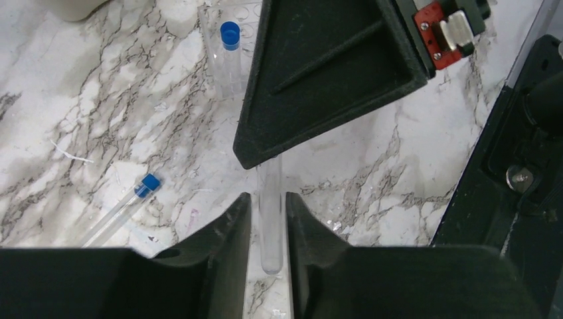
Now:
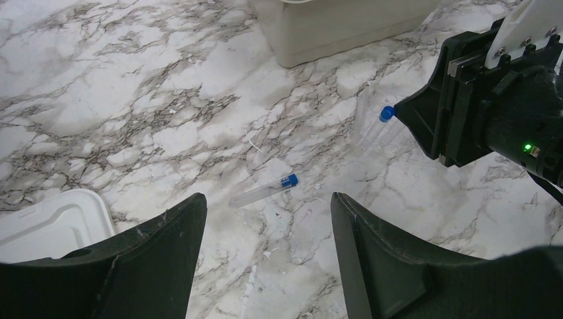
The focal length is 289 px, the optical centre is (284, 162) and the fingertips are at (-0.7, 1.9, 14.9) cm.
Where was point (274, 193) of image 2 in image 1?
[135, 212]
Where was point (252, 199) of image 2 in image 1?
[106, 234]
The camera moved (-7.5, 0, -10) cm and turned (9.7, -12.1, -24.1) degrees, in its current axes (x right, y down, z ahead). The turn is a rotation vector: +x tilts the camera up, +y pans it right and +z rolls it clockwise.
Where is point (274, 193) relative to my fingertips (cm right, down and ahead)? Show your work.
In image 1: (135, 212)
Lens distortion: small
Without the rotation = (135, 212) rotated by (-9.7, 12.1, 24.1) degrees = (185, 206)
Shift in x = 185 − 274 = -89 px
Pixels from centre = 185 − 284 = -99 px
Depth = (focal length × move right − pixels from centre × move ahead) / shift = (289 × (-7.5) − (-99) × (-10)) / (-89) = (-2167.5 − 990) / (-89) = -3157.5 / (-89) = 35.5 cm
Right of the camera = (x − centre x) × depth / focal length = (274 − 284) × 35.5 / 289 = -1.2 cm
Down from the camera = (y − centre y) × depth / focal length = (193 − 162) × 35.5 / 289 = 3.8 cm
From the fingertips = (right, down, depth) − fingertips = (-1.2, 3.8, 35.5) − (-0.7, 1.9, 14.9) = (-0.5, 1.9, 20.6) cm
If I closed now, would that point be between the fingertips? no
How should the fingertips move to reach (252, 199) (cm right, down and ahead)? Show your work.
In image 1: (106, 234)
Lens distortion: small
Without the rotation = (106, 234) rotated by (-9.7, 12.1, 24.1) degrees = (154, 213)
Shift in x = 154 − 252 = -98 px
Pixels from centre = 154 − 284 = -130 px
Depth = (focal length × move right − pixels from centre × move ahead) / shift = (289 × (-7.5) − (-130) × (-10)) / (-98) = (-2167.5 − 1300) / (-98) = -3467.5 / (-98) = 35.4 cm
Right of the camera = (x − centre x) × depth / focal length = (252 − 284) × 35.4 / 289 = -3.9 cm
Down from the camera = (y − centre y) × depth / focal length = (199 − 162) × 35.4 / 289 = 4.5 cm
From the fingertips = (right, down, depth) − fingertips = (-3.9, 4.5, 35.4) − (-0.7, 1.9, 14.9) = (-3.2, 2.6, 20.5) cm
If I closed now, would that point be between the fingertips? no
